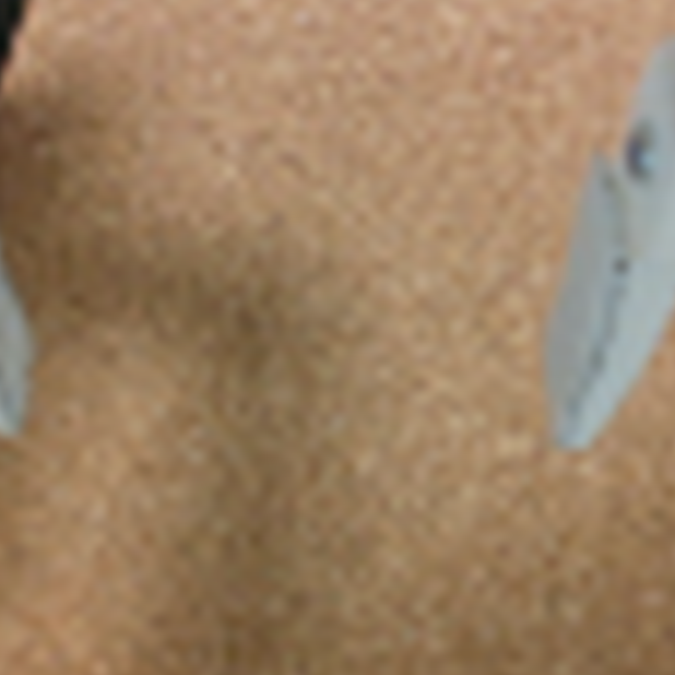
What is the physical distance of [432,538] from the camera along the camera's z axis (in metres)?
0.323

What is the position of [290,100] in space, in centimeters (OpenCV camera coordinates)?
(-1.5, -7.7, 40.4)

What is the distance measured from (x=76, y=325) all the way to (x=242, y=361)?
5.2cm

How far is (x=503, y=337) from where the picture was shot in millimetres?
351

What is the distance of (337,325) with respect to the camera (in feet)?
1.178

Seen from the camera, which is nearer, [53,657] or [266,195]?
[53,657]

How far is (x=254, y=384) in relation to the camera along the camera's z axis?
1.154 feet

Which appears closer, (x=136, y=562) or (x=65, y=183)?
(x=136, y=562)

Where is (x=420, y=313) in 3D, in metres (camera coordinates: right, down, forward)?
(0.024, -0.007, 0.358)

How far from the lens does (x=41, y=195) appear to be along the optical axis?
394 millimetres

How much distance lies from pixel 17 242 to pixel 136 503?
0.327 ft

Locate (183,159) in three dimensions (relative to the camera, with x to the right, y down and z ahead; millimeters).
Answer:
(-49, -56, 396)

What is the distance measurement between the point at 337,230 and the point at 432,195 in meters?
0.031

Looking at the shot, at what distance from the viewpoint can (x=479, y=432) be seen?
1.105ft

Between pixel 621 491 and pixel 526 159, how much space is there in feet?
0.369

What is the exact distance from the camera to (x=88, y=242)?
382 millimetres

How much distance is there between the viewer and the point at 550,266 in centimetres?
36.2

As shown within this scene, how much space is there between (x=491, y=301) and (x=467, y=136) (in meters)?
0.062

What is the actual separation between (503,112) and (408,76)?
34 millimetres

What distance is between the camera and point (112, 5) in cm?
43.4

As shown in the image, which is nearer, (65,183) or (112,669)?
(112,669)
